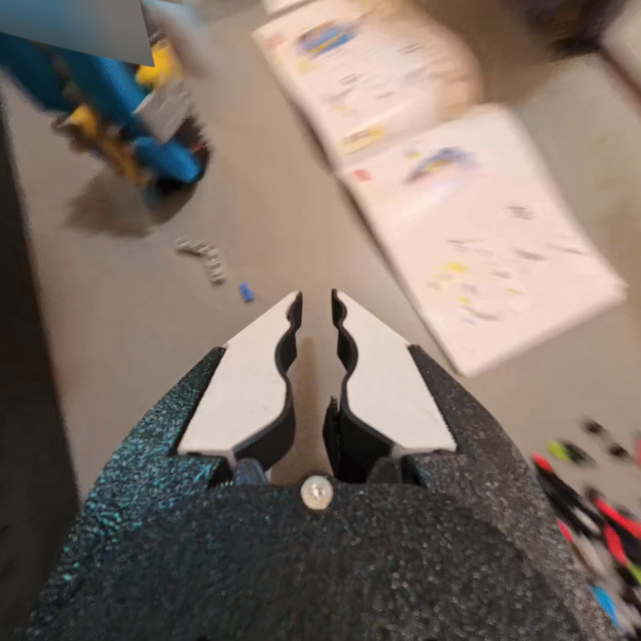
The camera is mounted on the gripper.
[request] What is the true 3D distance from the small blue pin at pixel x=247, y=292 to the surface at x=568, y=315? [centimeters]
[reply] Around 23.2cm
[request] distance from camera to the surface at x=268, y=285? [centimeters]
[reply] Around 20.9cm
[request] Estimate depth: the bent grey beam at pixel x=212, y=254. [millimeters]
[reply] Around 213mm
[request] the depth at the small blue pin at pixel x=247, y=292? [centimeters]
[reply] Around 20.8cm
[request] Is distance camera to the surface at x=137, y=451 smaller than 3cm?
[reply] Nope
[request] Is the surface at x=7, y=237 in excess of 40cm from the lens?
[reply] Nope
